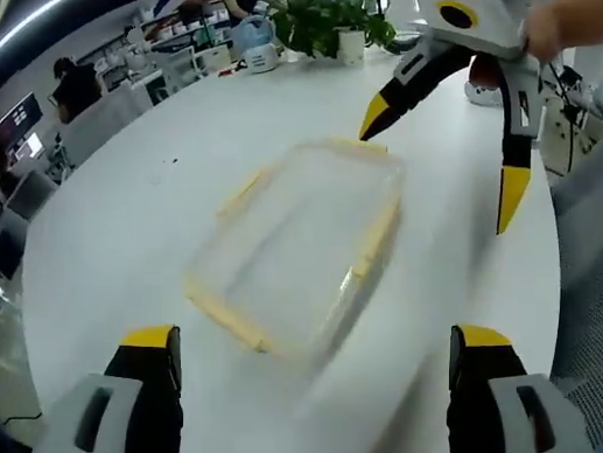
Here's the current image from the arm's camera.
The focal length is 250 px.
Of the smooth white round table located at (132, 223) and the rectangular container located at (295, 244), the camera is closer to the rectangular container.
